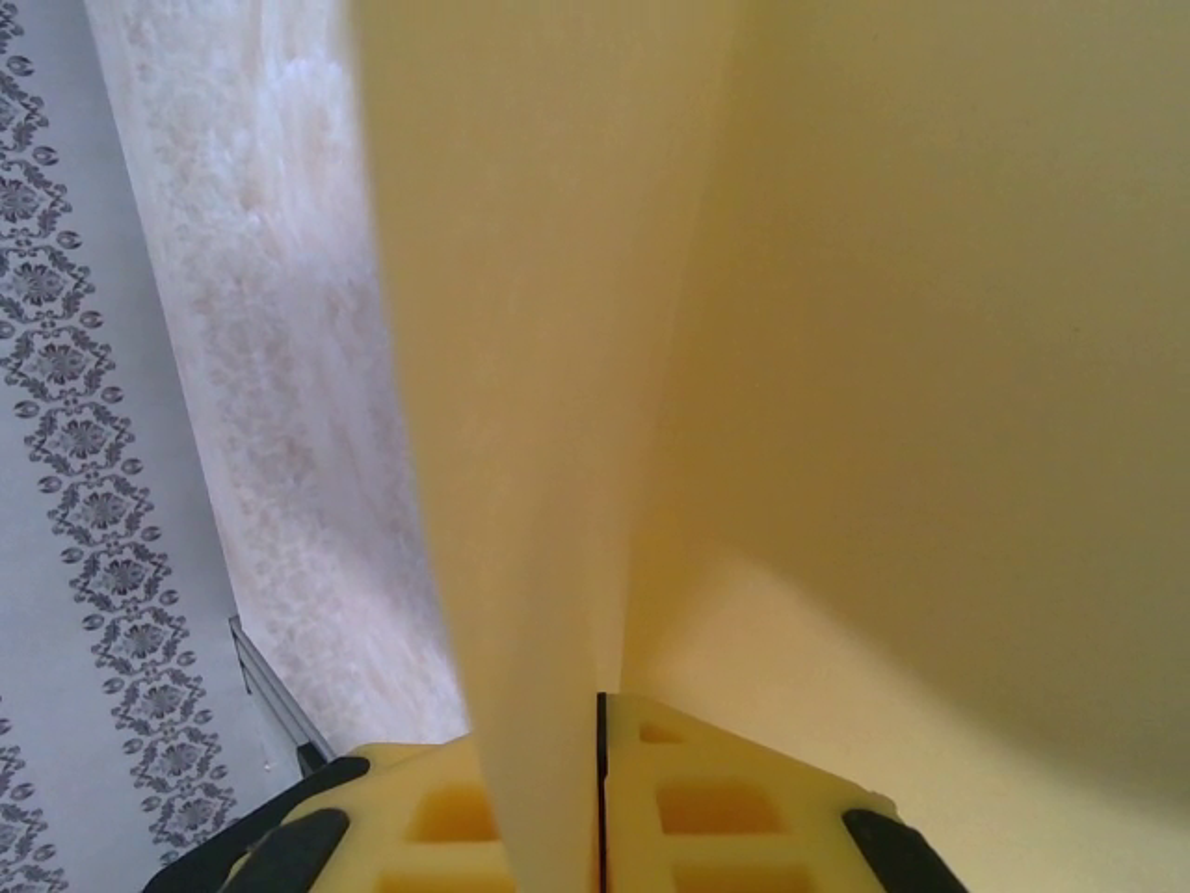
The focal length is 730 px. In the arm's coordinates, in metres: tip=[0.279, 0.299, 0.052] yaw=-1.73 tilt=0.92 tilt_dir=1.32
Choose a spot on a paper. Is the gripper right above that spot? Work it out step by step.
Paper: pixel (893, 373)
Where the gripper would land: (807, 615)
Error right in the image ≈ 0.008 m
Error up in the image ≈ 0.042 m
Image right, in the arm's axes = (cos(yaw), sin(yaw)) = (cos(-1.73), sin(-1.73)) = (-0.159, -0.987)
Image up, in the arm's axes = (-sin(yaw), cos(yaw)) = (0.987, -0.159)
Move = error right * image right + error up * image up = 0.008 * (-0.159, -0.987) + 0.042 * (0.987, -0.159) = (0.040, -0.015) m
New position = tip + move = (0.279, 0.299) + (0.040, -0.015) = (0.319, 0.284) m
Length of the move = sqrt(0.040^2 + (-0.015)^2) = 0.043 m
Lined up (within 0.02 m)? 0.043 >= 0.02, so no
